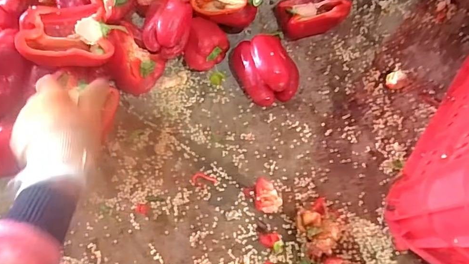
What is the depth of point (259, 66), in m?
0.505
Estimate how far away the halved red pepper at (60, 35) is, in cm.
47.1
